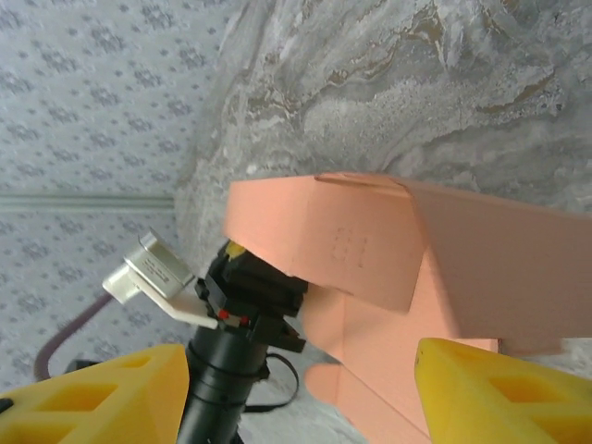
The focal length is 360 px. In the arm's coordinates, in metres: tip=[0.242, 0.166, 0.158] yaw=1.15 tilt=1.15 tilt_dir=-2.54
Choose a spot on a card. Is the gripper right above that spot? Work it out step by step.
Card: at (370, 250)
Where the gripper would land: (584, 304)
Error right in the image: about -0.012 m
Error up in the image: about 0.026 m
Image right, in the arm's axes = (cos(yaw), sin(yaw)) = (cos(1.15), sin(1.15)) = (0.408, 0.913)
Image up, in the arm's axes = (-sin(yaw), cos(yaw)) = (-0.913, 0.408)
Move = error right * image right + error up * image up = -0.012 * (0.408, 0.913) + 0.026 * (-0.913, 0.408) = (-0.029, 0.000) m
New position = tip + move = (0.242, 0.166) + (-0.029, 0.000) = (0.213, 0.166) m
Distance to move = sqrt((-0.029)^2 + 0.000^2) = 0.029 m
Lined up (within 0.02 m)? 0.029 >= 0.02, so no
